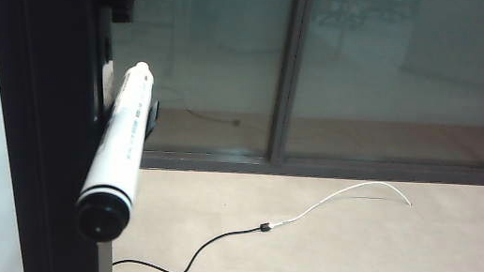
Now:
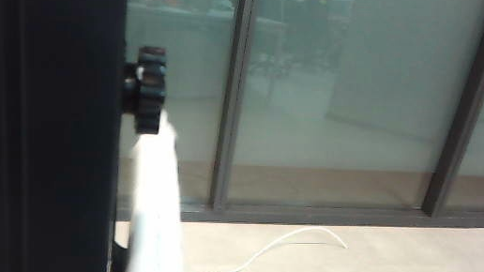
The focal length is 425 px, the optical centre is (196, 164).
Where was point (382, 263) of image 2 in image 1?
[447, 221]
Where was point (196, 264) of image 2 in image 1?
[250, 212]
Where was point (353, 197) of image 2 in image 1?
[420, 153]
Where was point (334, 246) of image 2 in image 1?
[397, 202]
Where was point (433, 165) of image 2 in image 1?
out of view
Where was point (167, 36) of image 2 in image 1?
out of view
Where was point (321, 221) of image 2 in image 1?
[384, 177]
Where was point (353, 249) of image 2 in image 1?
[417, 206]
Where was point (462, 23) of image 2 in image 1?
out of view
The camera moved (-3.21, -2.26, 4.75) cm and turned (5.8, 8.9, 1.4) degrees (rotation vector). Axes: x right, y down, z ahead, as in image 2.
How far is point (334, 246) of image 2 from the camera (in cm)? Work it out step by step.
Match in image 1: (397, 202)
Lens distortion: small
Corrected for the turn = (397, 202) rotated by (-5.8, -8.9, -1.4) degrees = (325, 239)
Shift in x = 325 - 334 = -9 px, too small to triangulate
Depth by eye ≈ 183.6 cm
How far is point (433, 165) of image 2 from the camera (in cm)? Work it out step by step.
Match in image 1: out of view, so can't triangulate
Depth by eye ≈ 177.6 cm
